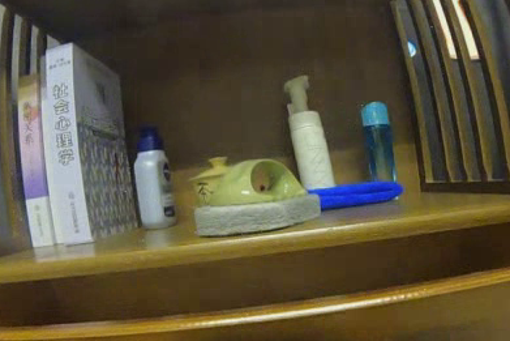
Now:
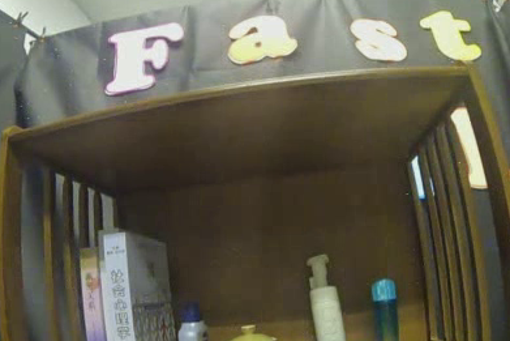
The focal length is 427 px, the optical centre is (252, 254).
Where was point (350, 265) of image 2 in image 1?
[331, 107]
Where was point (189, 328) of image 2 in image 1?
[147, 157]
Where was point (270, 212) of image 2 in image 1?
[237, 47]
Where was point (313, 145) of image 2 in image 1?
out of view
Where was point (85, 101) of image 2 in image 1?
out of view
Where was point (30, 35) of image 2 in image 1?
out of view
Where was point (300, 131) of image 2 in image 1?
out of view
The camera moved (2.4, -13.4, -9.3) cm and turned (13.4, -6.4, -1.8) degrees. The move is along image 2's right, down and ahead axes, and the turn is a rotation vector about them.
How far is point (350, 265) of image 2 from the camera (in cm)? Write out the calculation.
In image 1: (331, 107)
Lens distortion: too large to triangulate
Depth ≈ 71.4 cm
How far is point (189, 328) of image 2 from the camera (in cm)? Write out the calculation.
In image 1: (147, 157)
Lens distortion: too large to triangulate
Depth ≈ 59.5 cm
